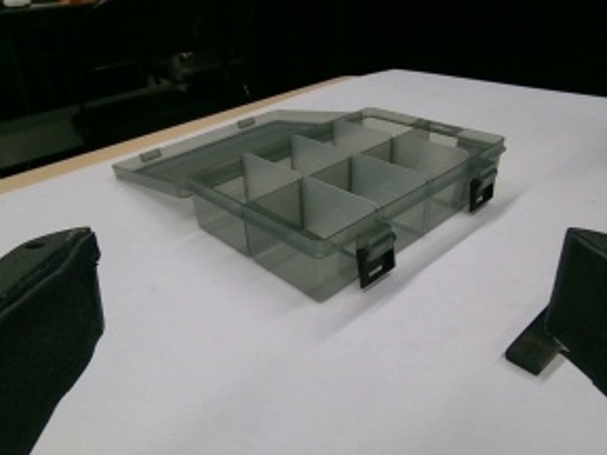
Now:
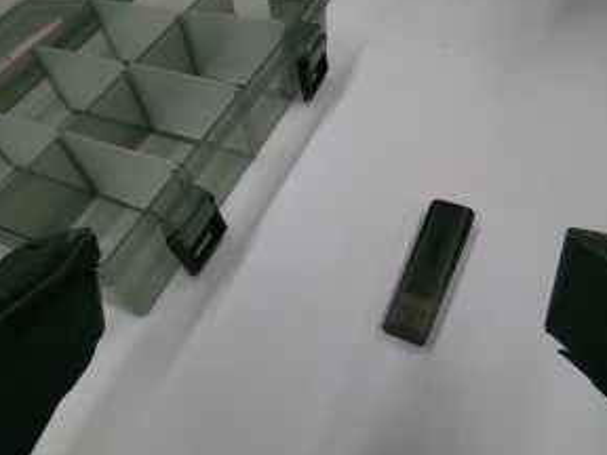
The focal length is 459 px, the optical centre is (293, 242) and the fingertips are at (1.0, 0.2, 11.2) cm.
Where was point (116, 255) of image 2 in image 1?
[328, 241]
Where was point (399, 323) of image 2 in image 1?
[520, 351]
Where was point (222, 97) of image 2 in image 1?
[415, 182]
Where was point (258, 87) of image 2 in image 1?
[442, 183]
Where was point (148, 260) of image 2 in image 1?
[334, 269]
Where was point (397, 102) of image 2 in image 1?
[545, 229]
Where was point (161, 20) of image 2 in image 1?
[380, 137]
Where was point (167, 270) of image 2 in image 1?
[344, 281]
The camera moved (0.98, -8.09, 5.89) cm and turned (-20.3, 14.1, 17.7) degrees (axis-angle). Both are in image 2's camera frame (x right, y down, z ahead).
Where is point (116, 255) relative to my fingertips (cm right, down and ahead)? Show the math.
Same point in image 1: (328, 241)
Lens distortion: small
Without the rotation = (328, 241) rotated by (20.3, -14.1, -17.7) degrees = (184, 79)
Parallax in y = 79 - 255 = -176 px
Pixels from centre = 79 - 242 = -163 px
Depth = (focal length * move down - pixels from centre * move ahead) / parallax = (459 * (-8.09) - (-163) * 5.89) / (-176) = (-3713.31 - (-960.07)) / (-176) = -2753.24 / (-176) = 15.6 cm
Right of the camera = (x - centre x) * depth / focal length = (116 - 293) * 15.6 / 459 = -6.0 cm
Down from the camera = (y - centre y) * depth / focal length = (255 - 242) * 15.6 / 459 = 0.4 cm
Offset = (right, down, depth) - fingertips = (-6.0, 0.4, 15.6) - (1.0, 0.2, 11.2) = (-7.0, 0.2, 4.4) cm
Between the fingers? no
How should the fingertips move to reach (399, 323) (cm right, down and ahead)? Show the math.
Same point in image 1: (520, 351)
Lens distortion: small
Without the rotation = (520, 351) rotated by (20.3, -14.1, -17.7) degrees = (389, 134)
Parallax in y = 134 - 323 = -189 px
Pixels from centre = 134 - 242 = -108 px
Depth = (focal length * move down - pixels from centre * move ahead) / parallax = (459 * (-8.09) - (-108) * 5.89) / (-189) = (-3713.31 - (-636.12)) / (-189) = -3077.19 / (-189) = 16.3 cm
Right of the camera = (x - centre x) * depth / focal length = (399 - 293) * 16.3 / 459 = 3.8 cm
Down from the camera = (y - centre y) * depth / focal length = (323 - 242) * 16.3 / 459 = 2.9 cm
Offset = (right, down, depth) - fingertips = (3.8, 2.9, 16.3) - (1.0, 0.2, 11.2) = (2.8, 2.7, 5.1) cm
Between the fingers? no
